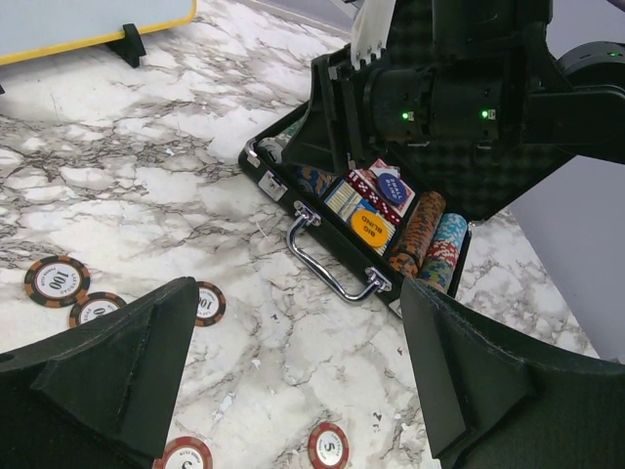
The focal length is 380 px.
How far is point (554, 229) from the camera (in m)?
0.71
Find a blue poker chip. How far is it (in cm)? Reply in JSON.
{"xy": [394, 190], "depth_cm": 50.1}
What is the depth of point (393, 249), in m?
0.45
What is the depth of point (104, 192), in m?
0.33
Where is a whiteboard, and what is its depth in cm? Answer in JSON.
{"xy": [37, 28], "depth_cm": 32.3}
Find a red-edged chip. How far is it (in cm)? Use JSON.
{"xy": [328, 445], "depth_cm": 32.3}
